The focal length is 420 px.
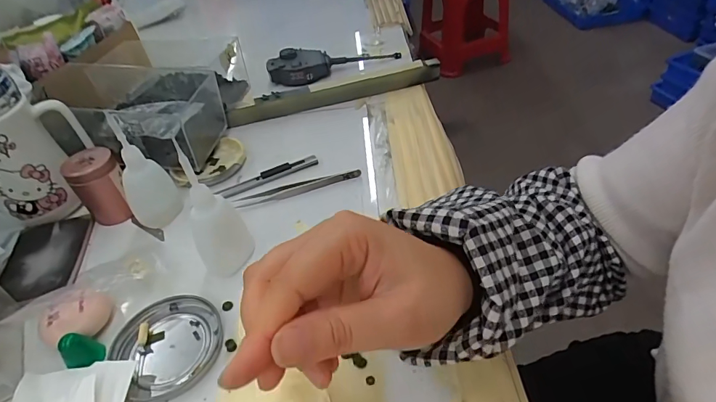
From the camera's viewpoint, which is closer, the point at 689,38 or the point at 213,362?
the point at 213,362

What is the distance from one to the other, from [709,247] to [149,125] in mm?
483

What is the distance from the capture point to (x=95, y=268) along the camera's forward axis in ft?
1.176

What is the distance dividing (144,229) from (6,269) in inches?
4.80

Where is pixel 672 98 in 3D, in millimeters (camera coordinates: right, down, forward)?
(1284, -420, 1736)

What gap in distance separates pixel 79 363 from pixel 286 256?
21.8 centimetres

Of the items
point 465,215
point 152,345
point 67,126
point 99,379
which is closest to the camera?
point 465,215

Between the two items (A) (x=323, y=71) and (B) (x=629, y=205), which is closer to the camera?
(B) (x=629, y=205)

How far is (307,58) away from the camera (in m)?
0.588

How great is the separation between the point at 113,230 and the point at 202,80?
18.5cm

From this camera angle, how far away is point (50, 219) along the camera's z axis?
422 mm

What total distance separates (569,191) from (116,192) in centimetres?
40.5

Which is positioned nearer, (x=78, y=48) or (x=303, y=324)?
(x=303, y=324)

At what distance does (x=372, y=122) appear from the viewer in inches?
19.80

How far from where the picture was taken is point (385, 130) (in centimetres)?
48.6

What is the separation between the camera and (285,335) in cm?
16.3

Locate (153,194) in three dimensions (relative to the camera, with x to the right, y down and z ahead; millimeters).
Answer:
(-191, -6, 397)

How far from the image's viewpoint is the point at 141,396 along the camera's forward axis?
0.284 metres

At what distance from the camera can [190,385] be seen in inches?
11.36

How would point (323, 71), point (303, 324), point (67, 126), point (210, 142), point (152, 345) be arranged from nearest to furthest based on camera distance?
1. point (303, 324)
2. point (152, 345)
3. point (67, 126)
4. point (210, 142)
5. point (323, 71)

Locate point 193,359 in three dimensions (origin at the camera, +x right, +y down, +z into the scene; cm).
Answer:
(-11.7, 11.3, 30.2)

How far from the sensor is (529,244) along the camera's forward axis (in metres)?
0.260

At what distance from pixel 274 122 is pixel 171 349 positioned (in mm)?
306
